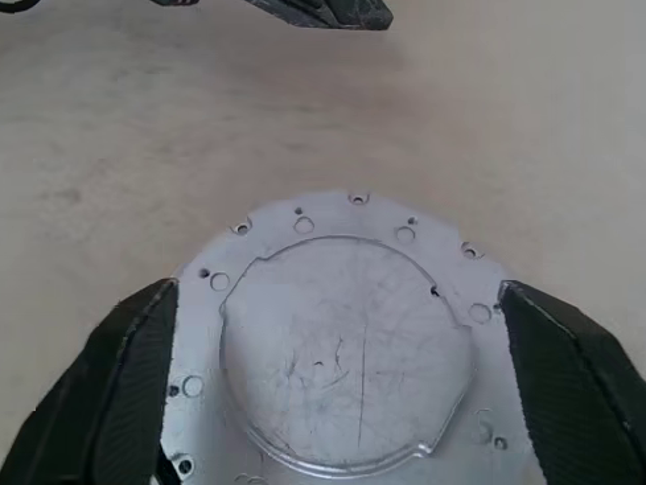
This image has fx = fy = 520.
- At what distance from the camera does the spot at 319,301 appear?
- 4.6 in
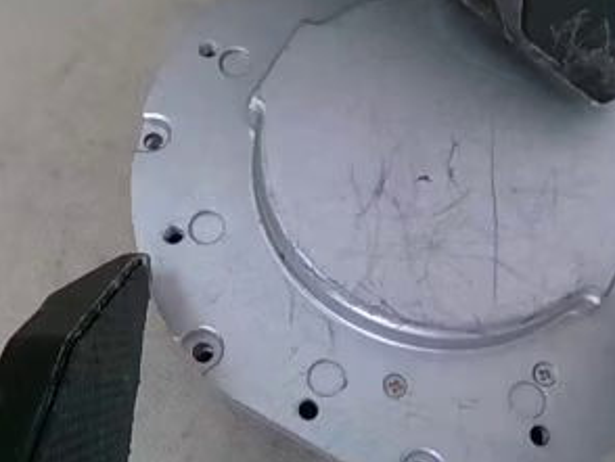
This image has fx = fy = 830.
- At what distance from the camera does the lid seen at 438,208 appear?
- 4.6 in
